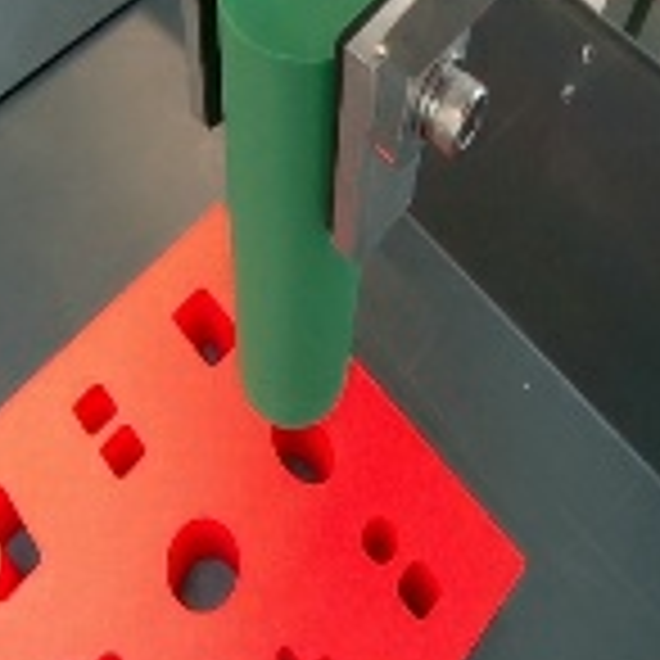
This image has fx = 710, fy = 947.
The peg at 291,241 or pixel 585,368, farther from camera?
Pixel 585,368

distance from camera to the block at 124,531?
Approximately 343 millimeters

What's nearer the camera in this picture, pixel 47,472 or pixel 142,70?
Pixel 47,472

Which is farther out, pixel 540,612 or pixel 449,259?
Pixel 449,259

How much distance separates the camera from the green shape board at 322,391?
Not in the image

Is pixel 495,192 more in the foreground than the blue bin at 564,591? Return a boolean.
Blue bin not visible

